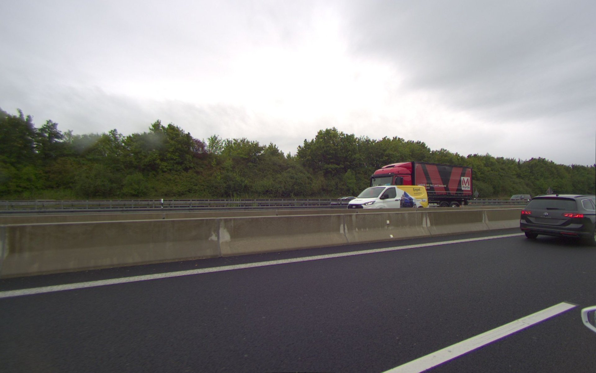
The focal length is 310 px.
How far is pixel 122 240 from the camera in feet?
19.1

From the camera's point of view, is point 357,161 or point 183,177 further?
point 357,161

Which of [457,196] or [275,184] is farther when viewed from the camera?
[275,184]

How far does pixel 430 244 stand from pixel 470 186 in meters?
21.1

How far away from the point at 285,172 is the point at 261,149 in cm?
836

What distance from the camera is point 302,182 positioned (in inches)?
2077

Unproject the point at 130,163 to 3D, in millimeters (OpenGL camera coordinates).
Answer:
(-25624, 3636, -46126)

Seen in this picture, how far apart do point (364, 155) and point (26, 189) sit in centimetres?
5537

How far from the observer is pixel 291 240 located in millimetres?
7586

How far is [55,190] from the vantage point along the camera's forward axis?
133 feet

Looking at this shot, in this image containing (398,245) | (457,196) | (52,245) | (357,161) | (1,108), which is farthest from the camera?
(357,161)

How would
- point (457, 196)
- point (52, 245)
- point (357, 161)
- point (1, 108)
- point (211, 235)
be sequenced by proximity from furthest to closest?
point (357, 161)
point (1, 108)
point (457, 196)
point (211, 235)
point (52, 245)

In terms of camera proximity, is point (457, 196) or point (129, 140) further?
point (129, 140)

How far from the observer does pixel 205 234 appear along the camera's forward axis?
6.59m

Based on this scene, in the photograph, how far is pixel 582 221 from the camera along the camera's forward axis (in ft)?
29.0

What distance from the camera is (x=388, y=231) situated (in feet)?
30.4

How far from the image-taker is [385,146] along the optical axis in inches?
2498

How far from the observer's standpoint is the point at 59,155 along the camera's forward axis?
4100 centimetres

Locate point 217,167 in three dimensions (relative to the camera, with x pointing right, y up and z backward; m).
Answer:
(-13.30, 3.28, -49.00)

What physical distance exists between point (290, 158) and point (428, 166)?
37.4m

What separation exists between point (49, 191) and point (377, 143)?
5630 centimetres

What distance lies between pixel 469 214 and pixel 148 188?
1682 inches

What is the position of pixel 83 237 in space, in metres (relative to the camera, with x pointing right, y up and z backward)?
(-3.91, -0.83, -5.51)
